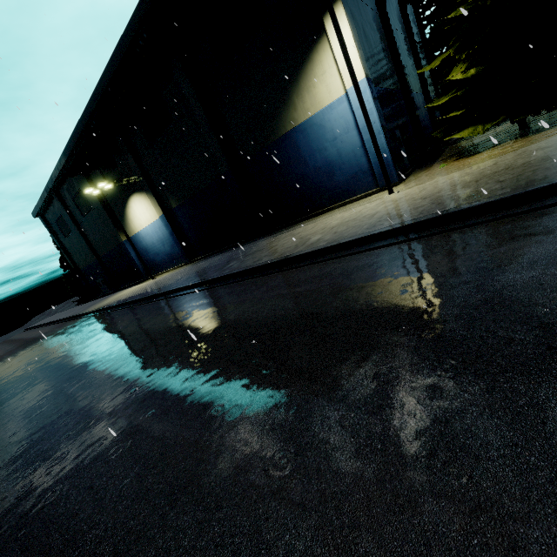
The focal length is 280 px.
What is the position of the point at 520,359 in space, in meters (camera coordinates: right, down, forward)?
(1.99, 0.66, 2.29)

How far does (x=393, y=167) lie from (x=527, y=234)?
11.3m

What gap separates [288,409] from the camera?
2920 mm

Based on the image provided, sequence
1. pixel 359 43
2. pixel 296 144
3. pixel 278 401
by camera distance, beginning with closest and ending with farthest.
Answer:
pixel 278 401, pixel 359 43, pixel 296 144

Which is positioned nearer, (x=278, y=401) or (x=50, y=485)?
(x=278, y=401)

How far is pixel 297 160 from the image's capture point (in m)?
17.1

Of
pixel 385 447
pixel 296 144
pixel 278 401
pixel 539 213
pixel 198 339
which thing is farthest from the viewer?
pixel 296 144

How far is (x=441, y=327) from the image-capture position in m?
3.06

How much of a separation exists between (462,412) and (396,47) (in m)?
25.4

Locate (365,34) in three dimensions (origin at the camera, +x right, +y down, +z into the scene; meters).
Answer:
(4.95, -13.94, 15.91)

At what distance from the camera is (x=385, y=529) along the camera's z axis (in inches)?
64.7

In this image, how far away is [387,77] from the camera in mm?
18125

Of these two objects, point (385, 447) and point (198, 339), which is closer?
point (385, 447)

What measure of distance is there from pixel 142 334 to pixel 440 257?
8502mm

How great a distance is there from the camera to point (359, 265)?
19.8ft

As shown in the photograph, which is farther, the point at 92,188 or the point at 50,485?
the point at 92,188

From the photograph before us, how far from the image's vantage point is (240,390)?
363 centimetres

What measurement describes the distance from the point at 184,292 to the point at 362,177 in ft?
37.0

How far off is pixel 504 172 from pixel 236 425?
27.1ft

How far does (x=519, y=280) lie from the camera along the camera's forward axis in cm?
322

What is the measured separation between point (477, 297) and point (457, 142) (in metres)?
25.2

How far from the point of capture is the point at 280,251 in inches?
410

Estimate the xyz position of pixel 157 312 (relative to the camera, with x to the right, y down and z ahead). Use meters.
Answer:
(-4.99, 1.38, 11.44)
